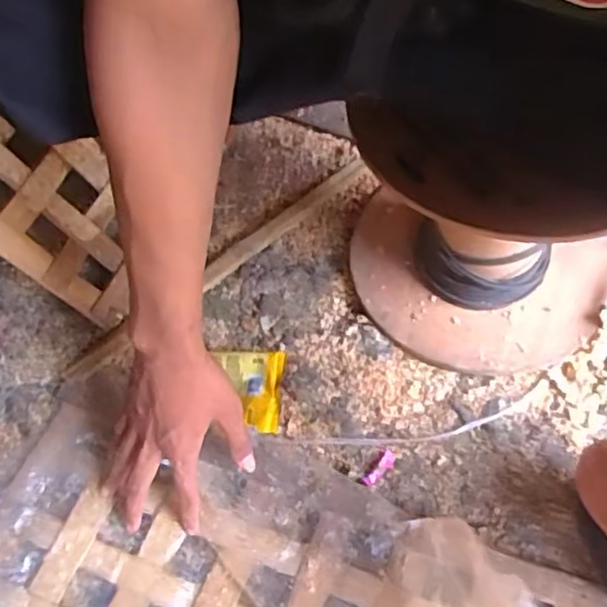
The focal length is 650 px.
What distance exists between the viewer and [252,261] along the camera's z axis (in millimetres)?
754

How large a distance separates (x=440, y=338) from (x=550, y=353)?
11.1cm

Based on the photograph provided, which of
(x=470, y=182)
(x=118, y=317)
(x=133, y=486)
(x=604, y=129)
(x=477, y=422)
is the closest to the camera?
(x=604, y=129)

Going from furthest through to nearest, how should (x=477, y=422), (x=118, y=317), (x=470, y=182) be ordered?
(x=118, y=317) → (x=477, y=422) → (x=470, y=182)

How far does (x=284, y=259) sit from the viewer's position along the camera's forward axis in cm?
76.0

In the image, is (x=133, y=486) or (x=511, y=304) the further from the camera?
(x=511, y=304)

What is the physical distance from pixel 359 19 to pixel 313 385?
0.416 m

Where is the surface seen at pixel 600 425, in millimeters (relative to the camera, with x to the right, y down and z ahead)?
(283, 116, 616)

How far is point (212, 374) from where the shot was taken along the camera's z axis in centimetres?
51.3

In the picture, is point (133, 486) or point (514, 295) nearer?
point (133, 486)

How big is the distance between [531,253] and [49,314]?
0.513 metres

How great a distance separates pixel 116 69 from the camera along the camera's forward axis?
1.098 feet

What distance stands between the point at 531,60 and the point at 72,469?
0.512 m

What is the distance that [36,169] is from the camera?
0.643m

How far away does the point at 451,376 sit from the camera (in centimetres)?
66.3

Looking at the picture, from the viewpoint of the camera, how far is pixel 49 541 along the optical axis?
1.867ft

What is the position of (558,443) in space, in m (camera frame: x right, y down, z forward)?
(0.239, 0.131, 0.607)

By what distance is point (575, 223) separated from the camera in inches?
17.69

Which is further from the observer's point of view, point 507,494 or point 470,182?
point 507,494

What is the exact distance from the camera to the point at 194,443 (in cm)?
52.4

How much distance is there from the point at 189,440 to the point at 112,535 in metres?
0.131

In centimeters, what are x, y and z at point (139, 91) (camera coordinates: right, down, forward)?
(-8.7, -11.2, 34.2)

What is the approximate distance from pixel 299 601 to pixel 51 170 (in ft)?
1.545
